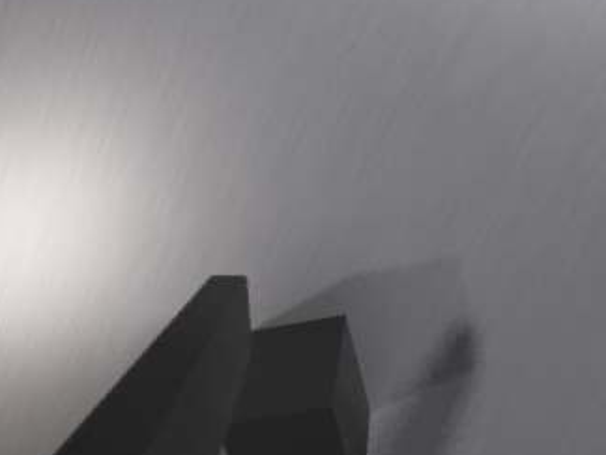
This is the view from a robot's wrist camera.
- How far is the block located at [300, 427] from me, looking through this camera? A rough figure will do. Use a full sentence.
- Measured from the camera, the block located at [300, 427] is 0.24 meters away.
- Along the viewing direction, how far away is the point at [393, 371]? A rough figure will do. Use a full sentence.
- The distance between the lens and the point at [393, 371] is 0.29 meters.
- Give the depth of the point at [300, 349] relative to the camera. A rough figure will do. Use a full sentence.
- The z-distance from the camera to the point at [300, 349] is 0.27 meters.
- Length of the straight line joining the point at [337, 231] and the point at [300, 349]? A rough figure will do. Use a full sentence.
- distance from the point at [337, 231] to the point at [300, 349] is roughly 0.04 meters
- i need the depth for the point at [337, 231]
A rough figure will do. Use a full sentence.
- The point at [337, 231] sits 0.27 meters from the camera.
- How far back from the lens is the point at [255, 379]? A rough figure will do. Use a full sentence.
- The estimated depth of the point at [255, 379] from the camera is 0.26 meters.
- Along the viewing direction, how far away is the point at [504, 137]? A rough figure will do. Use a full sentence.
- The depth at the point at [504, 137] is 0.25 meters.
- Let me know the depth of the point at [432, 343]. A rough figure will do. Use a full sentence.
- Relative to the camera, the point at [432, 343] sits at a depth of 0.29 meters.
